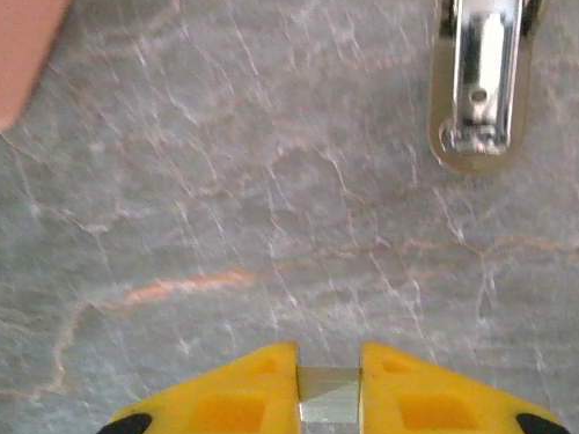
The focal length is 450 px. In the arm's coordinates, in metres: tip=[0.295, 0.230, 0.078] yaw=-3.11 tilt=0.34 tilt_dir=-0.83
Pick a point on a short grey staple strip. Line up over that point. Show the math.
Short grey staple strip: at (329, 398)
Where the gripper would land: (334, 365)
Gap right in the picture ≈ 0.000 m
Gap up in the picture ≈ -0.003 m
Picture right, in the arm's axes = (cos(yaw), sin(yaw)) = (cos(-3.11), sin(-3.11)) = (-1.000, -0.032)
Picture up, in the arm's axes = (-sin(yaw), cos(yaw)) = (0.032, -1.000)
Move = gap right × picture right + gap up × picture up = 0.000 × (-1.000, -0.032) + (-0.003) × (0.032, -1.000) = (0.000, 0.003) m
Target = tip + move = (0.295, 0.230) + (0.000, 0.003) = (0.295, 0.233) m
Distance to move = √(0.000² + 0.003²) = 0.003 m
Lined up before the move (within 0.02 m)? 0.003 < 0.02, so yes
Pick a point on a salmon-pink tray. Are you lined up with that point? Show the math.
Salmon-pink tray: at (9, 24)
Where the gripper would land: (334, 365)
Gap right in the picture ≈ -0.106 m
Gap up in the picture ≈ 0.077 m
Picture right, in the arm's axes = (cos(yaw), sin(yaw)) = (cos(-3.11), sin(-3.11)) = (-1.000, -0.032)
Picture up, in the arm's axes = (-sin(yaw), cos(yaw)) = (0.032, -1.000)
Move = gap right × picture right + gap up × picture up = -0.106 × (-1.000, -0.032) + 0.077 × (0.032, -1.000) = (0.108, -0.074) m
Target = tip + move = (0.295, 0.230) + (0.108, -0.074) = (0.403, 0.156) m
Distance to move = √(0.108² + (-0.074)²) = 0.131 m
Lined up (within 0.02 m)? 0.131 ≥ 0.02, so no
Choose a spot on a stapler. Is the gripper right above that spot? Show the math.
Stapler: at (484, 49)
Where the gripper would land: (334, 365)
Gap right in the picture ≈ 0.029 m
Gap up in the picture ≈ 0.067 m
Picture right, in the arm's axes = (cos(yaw), sin(yaw)) = (cos(-3.11), sin(-3.11)) = (-1.000, -0.032)
Picture up, in the arm's axes = (-sin(yaw), cos(yaw)) = (0.032, -1.000)
Move = gap right × picture right + gap up × picture up = 0.029 × (-1.000, -0.032) + 0.067 × (0.032, -1.000) = (-0.027, -0.068) m
Target = tip + move = (0.295, 0.230) + (-0.027, -0.068) = (0.268, 0.162) m
Distance to move = √((-0.027)² + (-0.068)²) = 0.073 m
Lined up (within 0.02 m)? 0.073 ≥ 0.02, so no
